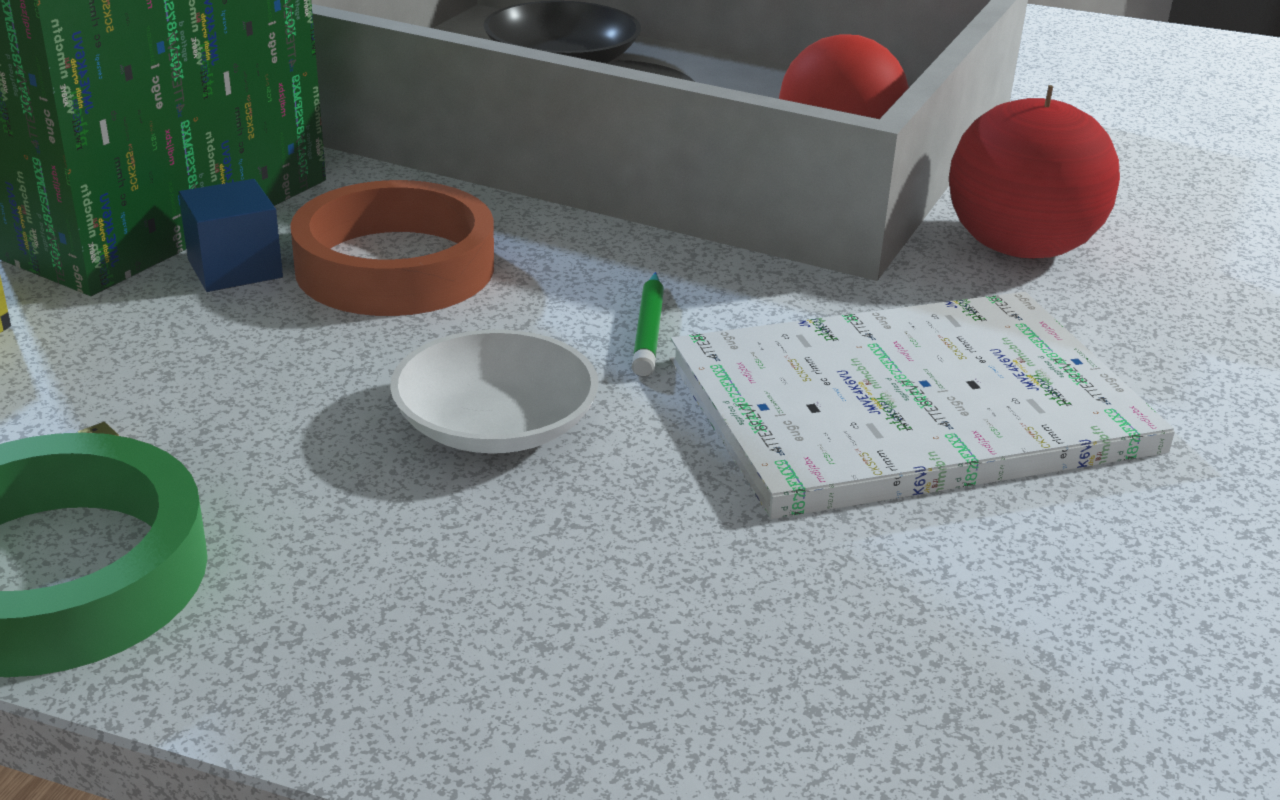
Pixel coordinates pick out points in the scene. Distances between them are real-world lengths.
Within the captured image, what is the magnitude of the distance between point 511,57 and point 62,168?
22.2 centimetres

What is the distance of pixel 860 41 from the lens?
0.794 meters

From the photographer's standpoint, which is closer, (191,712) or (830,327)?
(191,712)

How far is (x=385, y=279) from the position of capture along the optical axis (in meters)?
0.666

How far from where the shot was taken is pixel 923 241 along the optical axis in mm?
759

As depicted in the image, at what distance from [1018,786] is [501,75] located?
1.485ft

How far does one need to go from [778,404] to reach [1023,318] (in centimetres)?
13.9

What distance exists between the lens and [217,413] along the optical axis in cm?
60.5

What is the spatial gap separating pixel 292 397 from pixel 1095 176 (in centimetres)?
37.8

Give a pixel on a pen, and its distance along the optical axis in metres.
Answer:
[648, 327], 0.656 metres

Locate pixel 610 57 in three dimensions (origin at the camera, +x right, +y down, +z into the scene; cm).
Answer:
(-1.8, -20.6, 90.8)

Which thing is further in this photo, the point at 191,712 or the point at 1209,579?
the point at 1209,579

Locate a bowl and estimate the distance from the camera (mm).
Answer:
(494, 389), 620 mm

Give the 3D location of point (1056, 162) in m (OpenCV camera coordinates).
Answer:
(0.192, -0.110, 0.697)

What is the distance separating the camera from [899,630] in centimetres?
50.9

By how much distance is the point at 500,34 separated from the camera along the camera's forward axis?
938 millimetres

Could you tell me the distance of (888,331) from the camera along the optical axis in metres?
0.658

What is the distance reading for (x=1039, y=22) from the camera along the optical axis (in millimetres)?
1057
